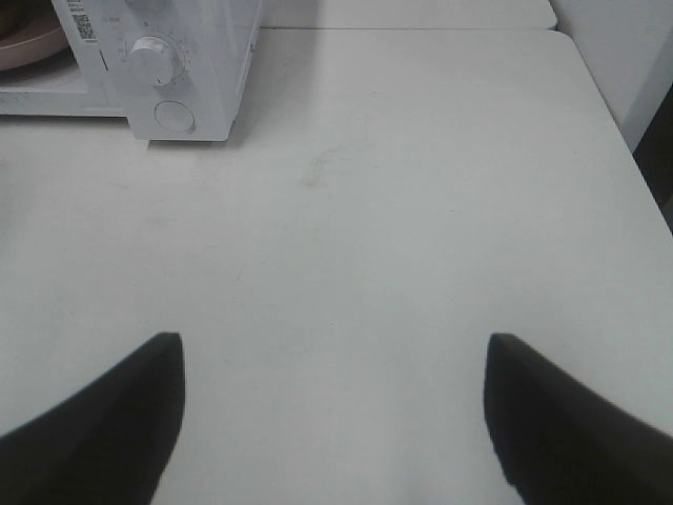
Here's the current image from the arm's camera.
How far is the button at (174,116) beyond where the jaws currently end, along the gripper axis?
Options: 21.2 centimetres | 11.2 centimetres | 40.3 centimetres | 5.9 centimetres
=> 40.3 centimetres
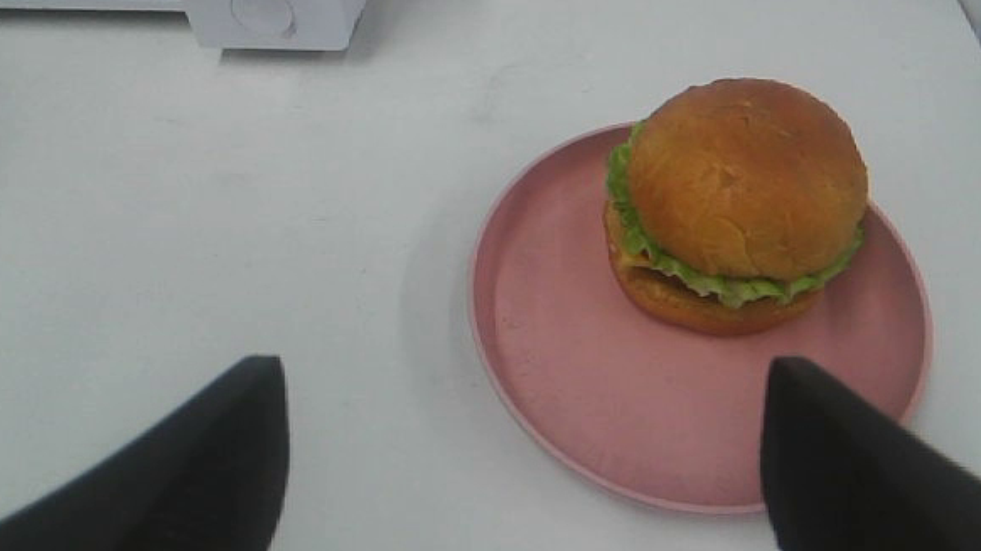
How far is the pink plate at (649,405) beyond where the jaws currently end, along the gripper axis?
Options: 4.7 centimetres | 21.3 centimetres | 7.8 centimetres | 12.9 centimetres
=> 21.3 centimetres
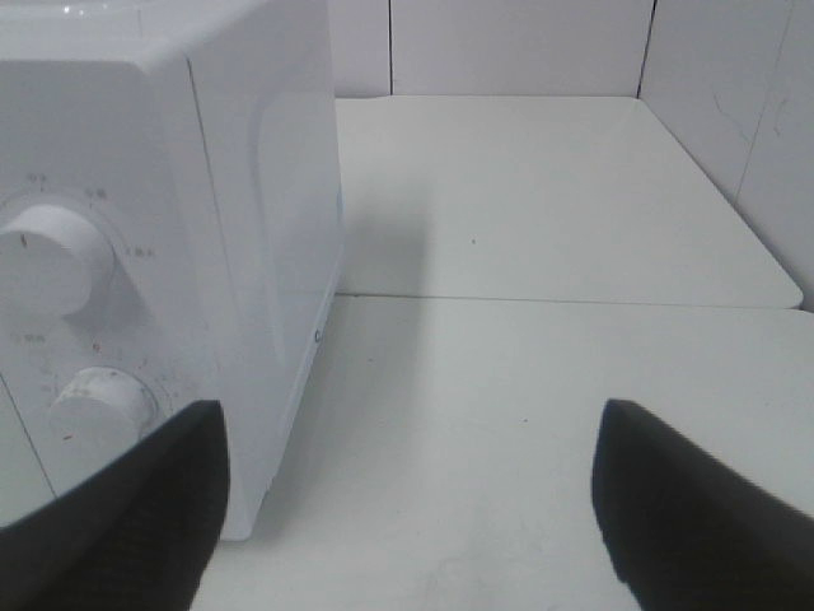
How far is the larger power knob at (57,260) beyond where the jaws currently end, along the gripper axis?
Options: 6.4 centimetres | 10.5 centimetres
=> 10.5 centimetres
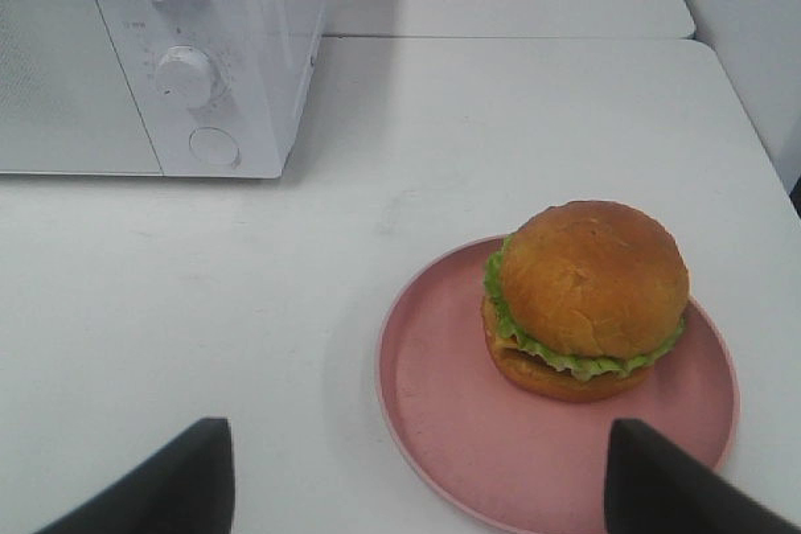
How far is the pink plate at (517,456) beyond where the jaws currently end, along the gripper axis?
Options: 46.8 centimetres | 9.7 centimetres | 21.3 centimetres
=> 21.3 centimetres
